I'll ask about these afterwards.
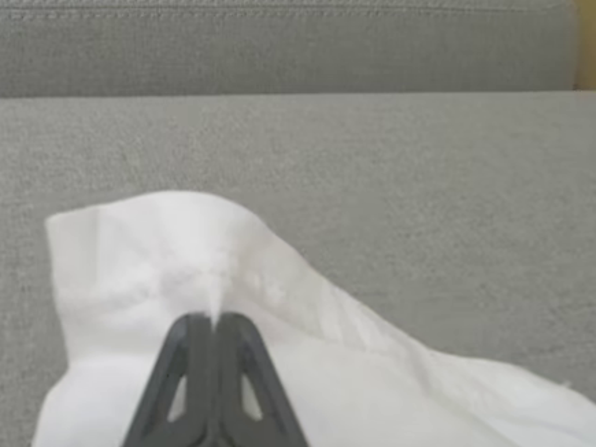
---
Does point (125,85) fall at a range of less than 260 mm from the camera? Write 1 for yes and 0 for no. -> 0
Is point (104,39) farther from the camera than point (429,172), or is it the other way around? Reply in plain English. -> Given point (104,39) and point (429,172), the farther one from the lens is point (104,39).
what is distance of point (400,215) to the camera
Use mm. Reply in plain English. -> Point (400,215) lies at roughly 233 mm from the camera.
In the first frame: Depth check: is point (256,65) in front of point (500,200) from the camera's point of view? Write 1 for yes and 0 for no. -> 0
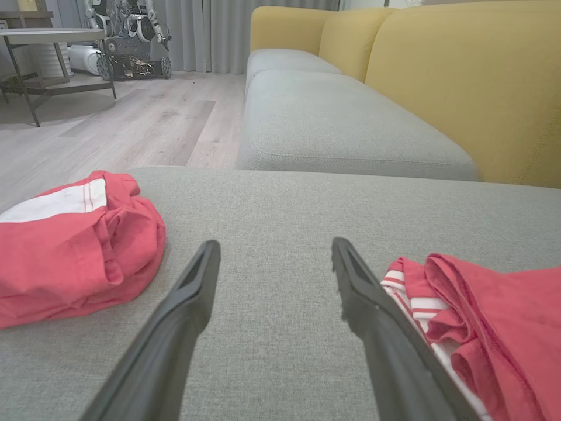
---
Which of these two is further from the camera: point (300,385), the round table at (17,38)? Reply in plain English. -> Of point (300,385) and the round table at (17,38), the one farther from the camera is the round table at (17,38).
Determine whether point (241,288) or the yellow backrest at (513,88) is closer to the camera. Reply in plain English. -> Looking at point (241,288) and the yellow backrest at (513,88), the camera sits closer to point (241,288).
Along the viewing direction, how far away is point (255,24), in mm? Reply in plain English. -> The range from the camera to point (255,24) is 2585 mm.
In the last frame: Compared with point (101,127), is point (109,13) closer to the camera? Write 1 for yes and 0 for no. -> 0
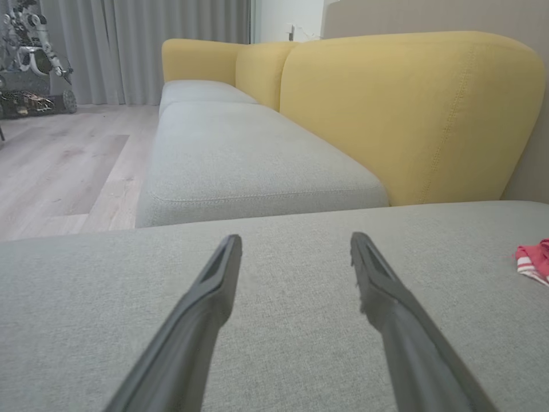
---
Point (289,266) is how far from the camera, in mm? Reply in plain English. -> From the look of it, point (289,266) is 295 mm from the camera.
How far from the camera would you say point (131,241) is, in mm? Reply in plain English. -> From where the picture was taken, point (131,241) is about 340 mm away.
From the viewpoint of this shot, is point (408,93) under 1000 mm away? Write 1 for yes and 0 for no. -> 1
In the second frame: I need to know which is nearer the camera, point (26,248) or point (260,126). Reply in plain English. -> Of point (26,248) and point (260,126), the shallower in depth is point (26,248).
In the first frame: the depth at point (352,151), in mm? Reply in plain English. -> From where the picture was taken, point (352,151) is about 258 mm away.
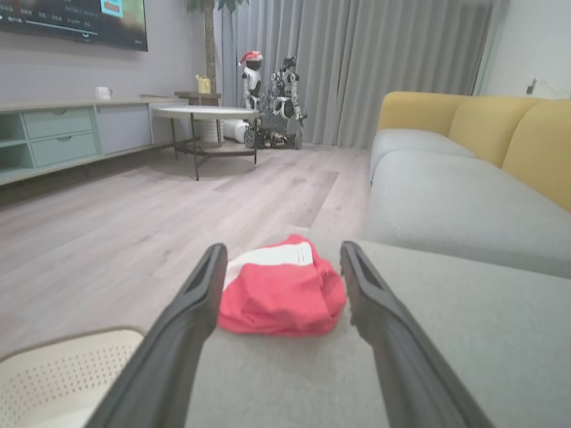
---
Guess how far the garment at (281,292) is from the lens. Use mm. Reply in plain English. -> The depth of the garment at (281,292) is 303 mm.
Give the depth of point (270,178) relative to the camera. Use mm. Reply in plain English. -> The camera's distance to point (270,178) comes out to 2228 mm.
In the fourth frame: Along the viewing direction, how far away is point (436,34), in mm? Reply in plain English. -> The depth of point (436,34) is 3176 mm.
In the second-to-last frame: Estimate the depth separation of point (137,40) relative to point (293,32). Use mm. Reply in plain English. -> Point (137,40) sits deeper in the scene than point (293,32), by 1023 mm.
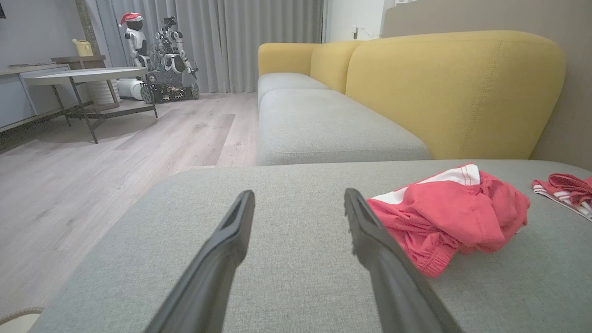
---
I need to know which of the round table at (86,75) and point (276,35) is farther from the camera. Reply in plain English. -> As for the round table at (86,75) and point (276,35), the farther away is point (276,35).
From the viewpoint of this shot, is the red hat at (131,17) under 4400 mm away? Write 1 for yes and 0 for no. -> 1
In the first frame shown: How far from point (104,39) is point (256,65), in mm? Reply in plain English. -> The vector from point (256,65) to point (104,39) has a length of 95 mm.
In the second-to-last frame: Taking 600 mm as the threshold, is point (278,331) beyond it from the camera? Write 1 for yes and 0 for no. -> 0
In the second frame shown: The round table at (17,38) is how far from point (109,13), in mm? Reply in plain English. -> The Euclidean distance from point (109,13) to the round table at (17,38) measures 1941 mm.
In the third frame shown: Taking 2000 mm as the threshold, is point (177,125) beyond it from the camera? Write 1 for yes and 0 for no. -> 0
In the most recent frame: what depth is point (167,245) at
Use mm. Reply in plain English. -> Point (167,245) is at a depth of 298 mm.
